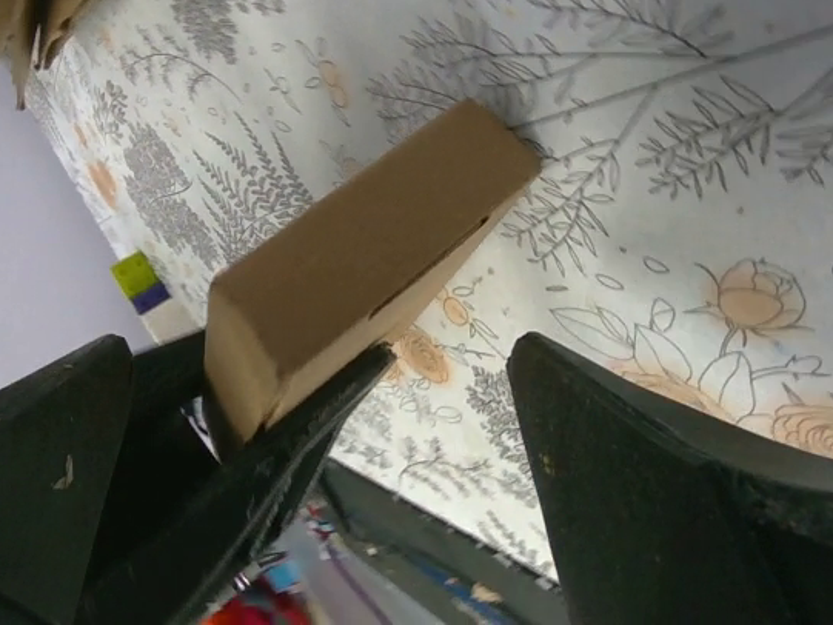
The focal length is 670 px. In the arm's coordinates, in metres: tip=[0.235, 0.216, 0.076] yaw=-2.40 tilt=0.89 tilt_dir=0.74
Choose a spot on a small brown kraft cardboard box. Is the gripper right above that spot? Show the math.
Small brown kraft cardboard box: at (334, 285)
Where the gripper would land: (321, 344)
Gap right in the picture ≈ -0.001 m
Gap up in the picture ≈ 0.016 m
Picture right, in the arm's axes = (cos(yaw), sin(yaw)) = (cos(-2.40), sin(-2.40)) = (-0.737, -0.675)
Picture up, in the arm's axes = (-sin(yaw), cos(yaw)) = (0.675, -0.737)
Move = gap right × picture right + gap up × picture up = -0.001 × (-0.737, -0.675) + 0.016 × (0.675, -0.737) = (0.012, -0.011) m
New position = tip + move = (0.235, 0.216) + (0.012, -0.011) = (0.247, 0.205) m
Distance to move = √(0.012² + (-0.011)²) = 0.016 m
Lined up (within 0.02 m)? 0.016 < 0.02, so yes
